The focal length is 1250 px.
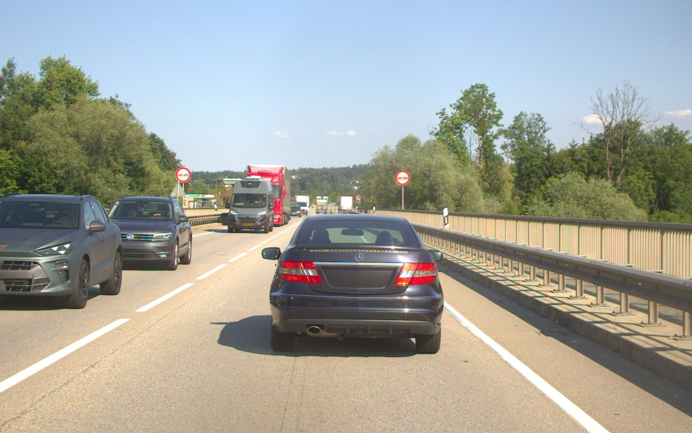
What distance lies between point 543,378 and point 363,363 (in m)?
1.86

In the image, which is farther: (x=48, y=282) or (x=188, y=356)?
(x=48, y=282)

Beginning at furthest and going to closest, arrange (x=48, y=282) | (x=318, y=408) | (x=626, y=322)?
1. (x=48, y=282)
2. (x=626, y=322)
3. (x=318, y=408)

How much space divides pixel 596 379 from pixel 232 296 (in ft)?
35.0

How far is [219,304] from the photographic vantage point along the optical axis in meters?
19.3

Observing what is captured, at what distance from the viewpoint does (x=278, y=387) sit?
10.5 meters

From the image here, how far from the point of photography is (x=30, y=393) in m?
9.98

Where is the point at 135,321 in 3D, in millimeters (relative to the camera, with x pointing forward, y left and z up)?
(16024, 2704, -1340)

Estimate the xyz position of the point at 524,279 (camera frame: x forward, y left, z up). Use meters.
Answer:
(23.92, -3.43, -1.20)

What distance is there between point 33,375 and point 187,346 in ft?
8.46

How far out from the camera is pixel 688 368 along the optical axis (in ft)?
35.7

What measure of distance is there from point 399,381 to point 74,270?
7.23 m

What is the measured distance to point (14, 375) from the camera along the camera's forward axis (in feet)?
35.9

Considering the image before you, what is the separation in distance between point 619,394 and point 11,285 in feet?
30.8

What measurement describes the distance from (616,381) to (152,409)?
14.1ft

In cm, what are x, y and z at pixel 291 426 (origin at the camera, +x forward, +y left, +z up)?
(867, 38, -145)

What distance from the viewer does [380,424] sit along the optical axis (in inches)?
348

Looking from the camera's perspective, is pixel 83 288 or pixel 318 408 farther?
pixel 83 288

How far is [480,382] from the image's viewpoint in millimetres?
10965

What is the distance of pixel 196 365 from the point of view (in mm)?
11916

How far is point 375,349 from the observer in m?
11.2

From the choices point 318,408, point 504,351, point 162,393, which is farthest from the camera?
point 504,351

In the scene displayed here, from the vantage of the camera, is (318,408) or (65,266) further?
(65,266)
